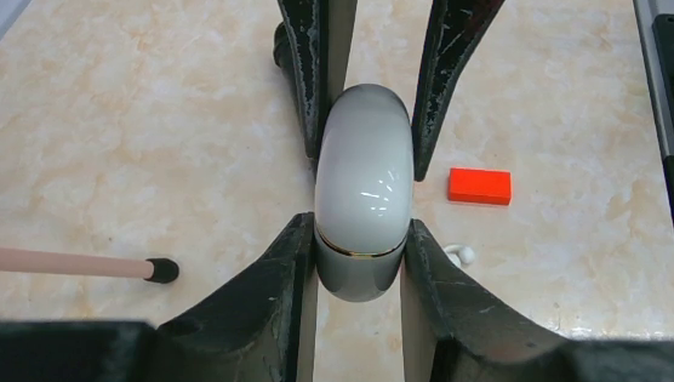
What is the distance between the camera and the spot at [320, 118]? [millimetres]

Its depth is about 135 mm.

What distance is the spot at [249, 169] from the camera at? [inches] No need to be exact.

19 in.

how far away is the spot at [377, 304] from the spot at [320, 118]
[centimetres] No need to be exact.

roughly 29 cm

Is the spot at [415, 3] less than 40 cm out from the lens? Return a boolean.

false

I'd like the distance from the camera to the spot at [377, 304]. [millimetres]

Estimated at 401 mm.

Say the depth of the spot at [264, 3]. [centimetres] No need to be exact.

The camera is 60 cm from the spot at [264, 3].

